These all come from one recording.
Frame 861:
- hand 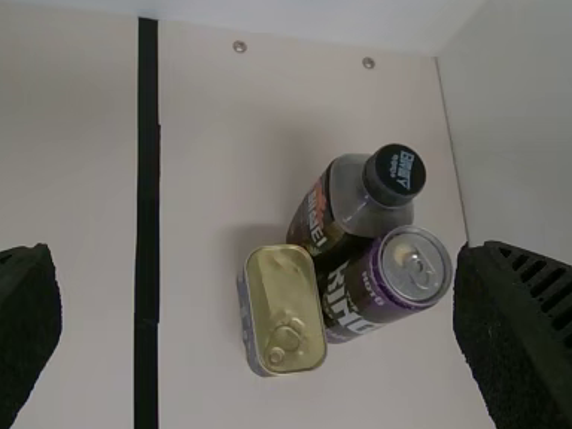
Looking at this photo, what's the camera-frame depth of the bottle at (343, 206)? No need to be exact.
0.41 metres

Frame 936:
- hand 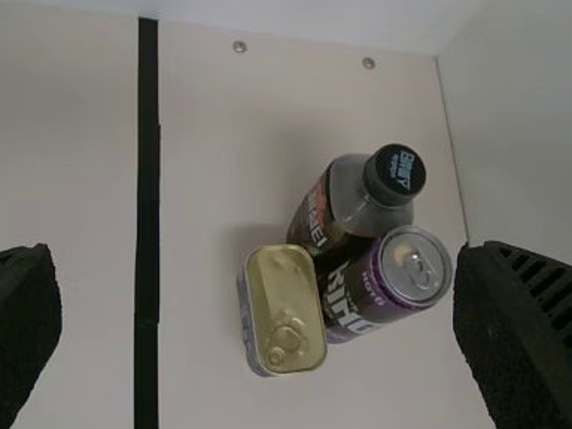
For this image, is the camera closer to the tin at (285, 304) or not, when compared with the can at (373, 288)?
No

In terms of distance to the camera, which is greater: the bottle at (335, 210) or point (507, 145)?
Point (507, 145)

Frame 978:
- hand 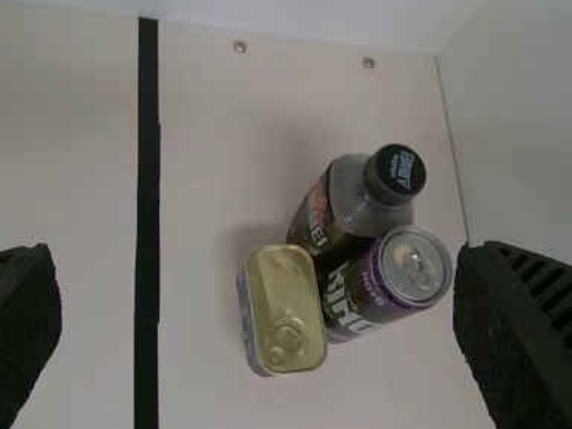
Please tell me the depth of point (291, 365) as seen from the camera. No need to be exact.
0.44 metres

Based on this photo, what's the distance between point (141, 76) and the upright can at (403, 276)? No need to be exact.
0.31 metres

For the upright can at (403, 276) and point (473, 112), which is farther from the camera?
Point (473, 112)

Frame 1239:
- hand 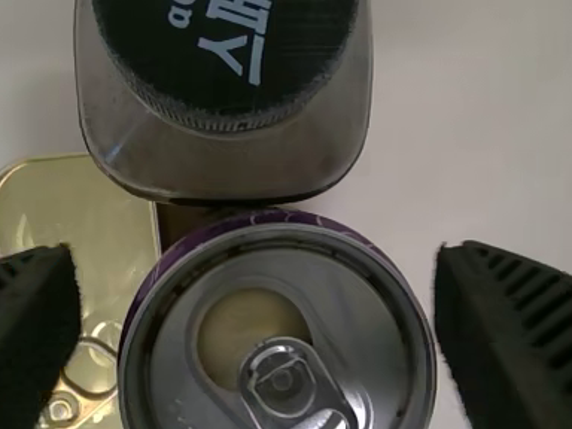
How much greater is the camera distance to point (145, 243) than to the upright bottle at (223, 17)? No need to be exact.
0.11 metres

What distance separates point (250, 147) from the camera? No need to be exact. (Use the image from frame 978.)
0.55 metres

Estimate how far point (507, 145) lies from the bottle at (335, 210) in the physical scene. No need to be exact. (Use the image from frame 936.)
0.22 metres

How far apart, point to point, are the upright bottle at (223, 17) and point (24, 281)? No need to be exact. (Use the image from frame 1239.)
0.06 metres

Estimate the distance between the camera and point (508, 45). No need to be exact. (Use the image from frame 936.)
0.54 metres

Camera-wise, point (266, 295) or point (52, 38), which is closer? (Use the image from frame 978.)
Point (266, 295)

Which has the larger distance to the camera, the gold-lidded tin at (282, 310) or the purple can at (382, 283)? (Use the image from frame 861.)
The gold-lidded tin

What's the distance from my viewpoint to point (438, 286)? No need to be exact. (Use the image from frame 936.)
0.38 metres

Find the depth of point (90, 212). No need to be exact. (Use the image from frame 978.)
0.48 metres

